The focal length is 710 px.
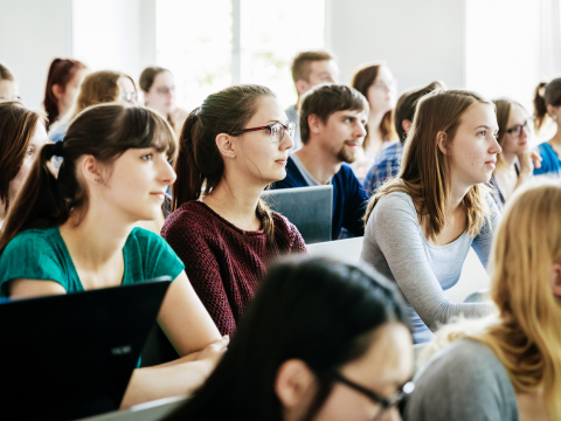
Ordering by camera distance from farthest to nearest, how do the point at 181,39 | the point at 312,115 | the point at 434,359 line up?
the point at 181,39 > the point at 312,115 > the point at 434,359

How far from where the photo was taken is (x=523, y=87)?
6.03 m

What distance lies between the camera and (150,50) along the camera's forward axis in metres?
6.87

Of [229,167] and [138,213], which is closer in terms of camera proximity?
[138,213]

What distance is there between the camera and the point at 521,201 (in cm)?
124

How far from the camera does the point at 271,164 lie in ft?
7.05

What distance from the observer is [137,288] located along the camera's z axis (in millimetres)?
1056

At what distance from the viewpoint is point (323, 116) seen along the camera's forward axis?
3.31 metres

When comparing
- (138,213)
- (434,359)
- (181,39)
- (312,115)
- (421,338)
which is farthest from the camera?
(181,39)

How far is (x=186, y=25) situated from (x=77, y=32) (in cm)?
111

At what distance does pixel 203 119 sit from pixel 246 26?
15.7ft

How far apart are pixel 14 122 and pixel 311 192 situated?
0.97m

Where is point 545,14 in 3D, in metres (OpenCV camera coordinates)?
(2.16, -1.60, 5.82)

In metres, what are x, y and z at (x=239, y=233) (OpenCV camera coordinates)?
(-0.12, 0.06, 2.01)

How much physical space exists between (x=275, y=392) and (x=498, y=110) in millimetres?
2943

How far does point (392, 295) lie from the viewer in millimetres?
849

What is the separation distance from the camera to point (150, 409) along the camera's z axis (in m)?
0.98

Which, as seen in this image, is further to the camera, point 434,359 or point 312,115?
point 312,115

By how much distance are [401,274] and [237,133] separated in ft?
2.10

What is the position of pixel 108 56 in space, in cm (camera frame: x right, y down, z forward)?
(-160, -143, 652)

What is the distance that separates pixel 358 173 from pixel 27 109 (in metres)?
2.34

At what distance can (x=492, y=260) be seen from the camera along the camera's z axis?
1273 millimetres
